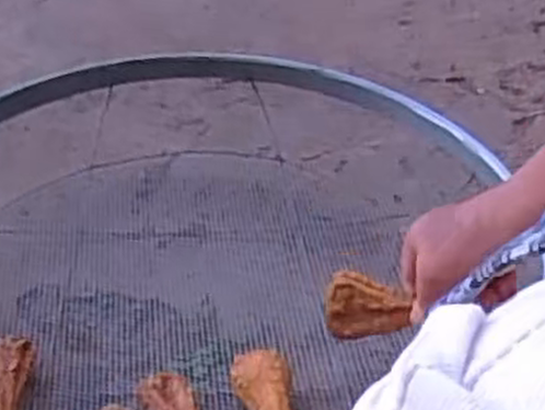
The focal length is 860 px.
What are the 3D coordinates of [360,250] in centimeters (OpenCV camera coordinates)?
(8.0, 4.1, 78.1)

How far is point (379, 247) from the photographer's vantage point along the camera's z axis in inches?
30.85

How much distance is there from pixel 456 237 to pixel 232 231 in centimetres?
31.4

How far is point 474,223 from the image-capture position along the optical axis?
1.687 ft

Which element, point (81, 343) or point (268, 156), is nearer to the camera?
point (81, 343)

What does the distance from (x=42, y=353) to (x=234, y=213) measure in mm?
235

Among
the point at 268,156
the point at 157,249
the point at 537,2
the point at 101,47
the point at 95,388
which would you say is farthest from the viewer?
the point at 537,2

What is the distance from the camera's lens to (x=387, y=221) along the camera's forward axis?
805 mm

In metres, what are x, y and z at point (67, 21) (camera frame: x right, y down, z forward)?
(-0.262, -0.234, 1.106)

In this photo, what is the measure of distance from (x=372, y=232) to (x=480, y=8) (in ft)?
1.734

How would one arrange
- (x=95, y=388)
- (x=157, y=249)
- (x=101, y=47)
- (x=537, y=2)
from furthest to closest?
(x=537, y=2) → (x=101, y=47) → (x=157, y=249) → (x=95, y=388)

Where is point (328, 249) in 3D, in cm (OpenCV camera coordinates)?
(5.1, 4.0, 78.0)

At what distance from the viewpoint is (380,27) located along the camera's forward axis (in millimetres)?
1145

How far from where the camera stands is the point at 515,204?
1.597ft

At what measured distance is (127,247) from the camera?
30.25 inches

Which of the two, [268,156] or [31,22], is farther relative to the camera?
[31,22]

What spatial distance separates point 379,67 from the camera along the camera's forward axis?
1058mm

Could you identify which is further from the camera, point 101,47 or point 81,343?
point 101,47

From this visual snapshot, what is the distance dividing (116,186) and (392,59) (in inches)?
15.91

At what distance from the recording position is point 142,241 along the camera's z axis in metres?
0.776

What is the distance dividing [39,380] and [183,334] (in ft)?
0.384

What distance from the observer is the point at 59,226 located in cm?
78.5

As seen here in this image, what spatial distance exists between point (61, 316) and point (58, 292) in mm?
28
